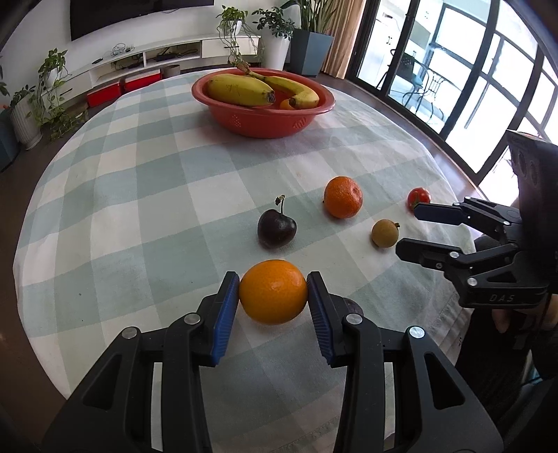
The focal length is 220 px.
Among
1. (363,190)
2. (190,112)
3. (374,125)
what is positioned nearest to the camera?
(363,190)

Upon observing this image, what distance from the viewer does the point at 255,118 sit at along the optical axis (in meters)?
0.21

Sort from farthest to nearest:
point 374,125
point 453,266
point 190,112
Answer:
point 374,125 → point 190,112 → point 453,266

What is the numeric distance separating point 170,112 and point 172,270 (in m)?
0.27

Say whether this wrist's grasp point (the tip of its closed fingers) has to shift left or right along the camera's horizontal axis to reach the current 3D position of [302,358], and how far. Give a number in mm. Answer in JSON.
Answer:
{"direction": "right", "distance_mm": 21}

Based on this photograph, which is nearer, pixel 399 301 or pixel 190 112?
pixel 399 301

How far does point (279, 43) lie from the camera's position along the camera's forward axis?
1471mm

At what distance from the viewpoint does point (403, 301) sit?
15.6 cm

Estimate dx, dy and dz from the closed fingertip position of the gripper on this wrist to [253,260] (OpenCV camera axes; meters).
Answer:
(-0.014, -0.006, 0.035)

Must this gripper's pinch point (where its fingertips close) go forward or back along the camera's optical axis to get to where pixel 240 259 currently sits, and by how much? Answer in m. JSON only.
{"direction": "forward", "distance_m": 0.034}

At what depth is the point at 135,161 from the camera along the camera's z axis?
0.21 meters

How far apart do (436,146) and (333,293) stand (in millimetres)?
2212

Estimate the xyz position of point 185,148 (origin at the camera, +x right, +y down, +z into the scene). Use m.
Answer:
(-0.104, -0.090, 0.234)

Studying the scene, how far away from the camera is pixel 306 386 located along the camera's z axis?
0.11m

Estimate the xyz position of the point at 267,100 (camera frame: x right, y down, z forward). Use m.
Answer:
(-0.004, -0.116, 0.181)

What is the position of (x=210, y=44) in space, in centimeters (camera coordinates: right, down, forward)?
(-50.5, -148.5, 126.9)

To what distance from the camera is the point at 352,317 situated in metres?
0.07

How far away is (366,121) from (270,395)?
0.44 metres

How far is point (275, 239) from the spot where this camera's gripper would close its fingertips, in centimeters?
3.9

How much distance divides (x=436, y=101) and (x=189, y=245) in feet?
8.43

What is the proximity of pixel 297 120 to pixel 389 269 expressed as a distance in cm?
19.1

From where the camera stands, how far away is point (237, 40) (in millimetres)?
1323

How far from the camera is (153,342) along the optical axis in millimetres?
62

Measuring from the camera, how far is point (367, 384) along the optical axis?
0.04m

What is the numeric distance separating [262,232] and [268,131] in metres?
0.14

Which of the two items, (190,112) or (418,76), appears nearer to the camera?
(190,112)

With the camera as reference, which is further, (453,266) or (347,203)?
(347,203)
